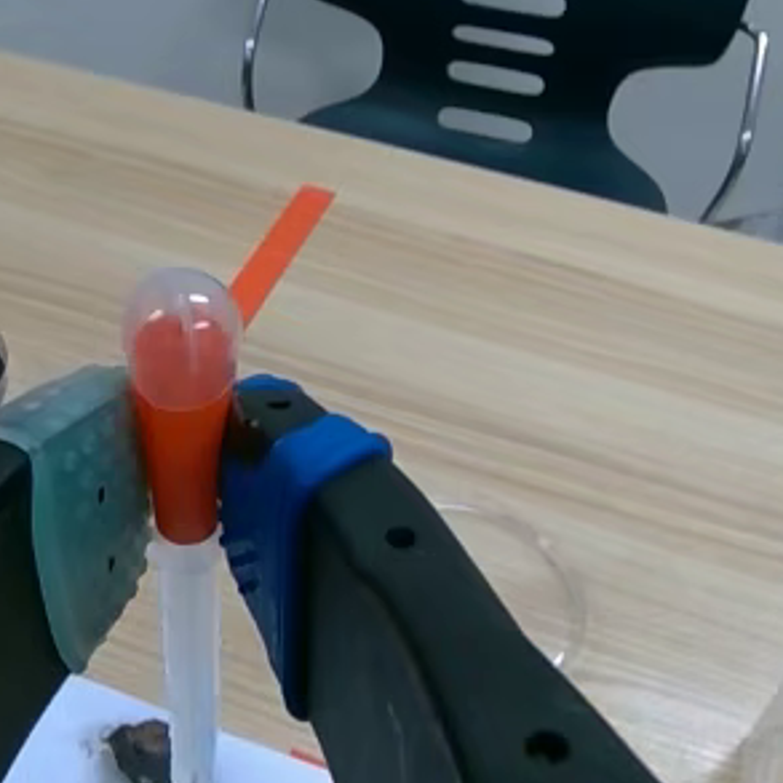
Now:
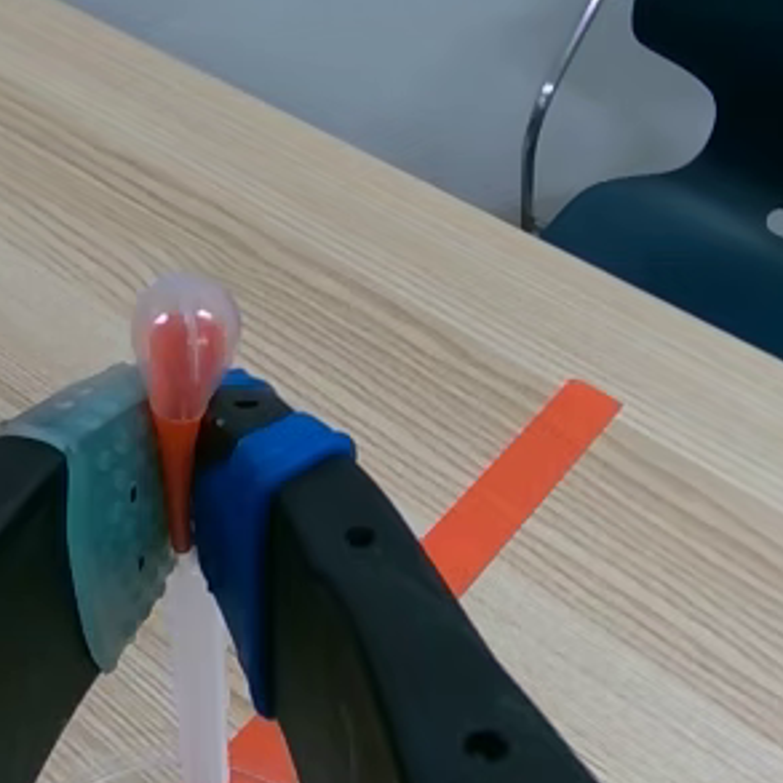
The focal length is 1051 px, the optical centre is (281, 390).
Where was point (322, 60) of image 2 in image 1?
[63, 55]
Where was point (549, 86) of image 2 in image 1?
[250, 42]
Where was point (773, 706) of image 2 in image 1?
[441, 313]
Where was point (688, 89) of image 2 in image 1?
[357, 28]
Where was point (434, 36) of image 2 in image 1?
[151, 19]
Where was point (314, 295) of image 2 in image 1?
[129, 170]
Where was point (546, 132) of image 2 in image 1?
[257, 80]
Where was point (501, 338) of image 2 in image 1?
[253, 172]
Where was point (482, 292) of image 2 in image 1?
[235, 150]
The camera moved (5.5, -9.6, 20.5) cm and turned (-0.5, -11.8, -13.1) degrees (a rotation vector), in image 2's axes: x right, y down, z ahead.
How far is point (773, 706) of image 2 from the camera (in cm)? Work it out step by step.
In image 1: (441, 313)
Lens distortion: small
Corrected for the turn = (441, 313) rotated by (0.5, 11.8, 13.1) degrees = (687, 365)
Disparity in y = 365 - 706 = -341 px
Pixels from centre = 365 - 390 = -25 px
Depth = (focal length * move down - pixels from centre * move ahead) / disparity = (1051 * (-9.6) - (-25) * 20.5) / (-341) = (-10089.6 - (-512.5)) / (-341) = -9577.1 / (-341) = 28.1 cm
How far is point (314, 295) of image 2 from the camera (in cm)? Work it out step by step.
In image 1: (129, 170)
Lens distortion: small
Corrected for the turn = (129, 170) rotated by (0.5, 11.8, 13.1) degrees = (399, 157)
Disparity in y = 157 - 295 = -138 px
Pixels from centre = 157 - 390 = -233 px
Depth = (focal length * move down - pixels from centre * move ahead) / disparity = (1051 * (-9.6) - (-233) * 20.5) / (-138) = (-10089.6 - (-4776.5)) / (-138) = -5313.1 / (-138) = 38.5 cm
